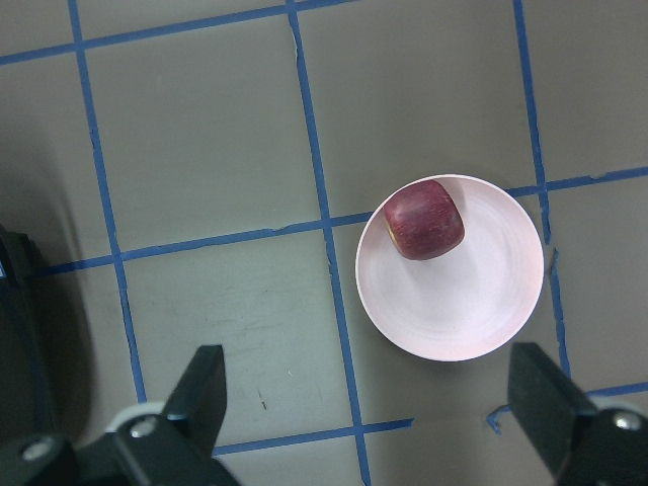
For a narrow frame that holds only half the photo, right or left, which half should go in so the bowl seen at (453,306) is excluded? -> left
Where, right or left, would the bowl seen at (453,306) be in a left-right mirrored copy of the picture? -> left
If you push the apple sideways from its left side, as seen from the camera, does it move away from the gripper or toward the gripper? -> away from the gripper
